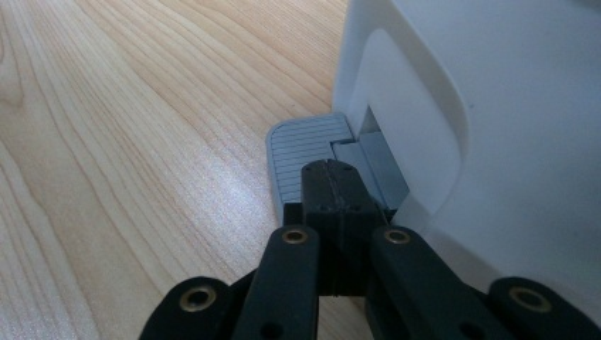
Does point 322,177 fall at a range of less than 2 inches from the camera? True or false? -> false
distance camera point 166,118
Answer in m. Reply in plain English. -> The estimated depth of point 166,118 from the camera is 0.150 metres.
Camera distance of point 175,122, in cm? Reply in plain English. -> From the lens, point 175,122 is about 14.9 centimetres away.
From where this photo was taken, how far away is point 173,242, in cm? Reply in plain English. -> From where the picture was taken, point 173,242 is about 11.3 centimetres away.
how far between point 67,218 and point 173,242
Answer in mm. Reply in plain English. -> Point 173,242 lies at a distance from point 67,218 of about 42 millimetres.
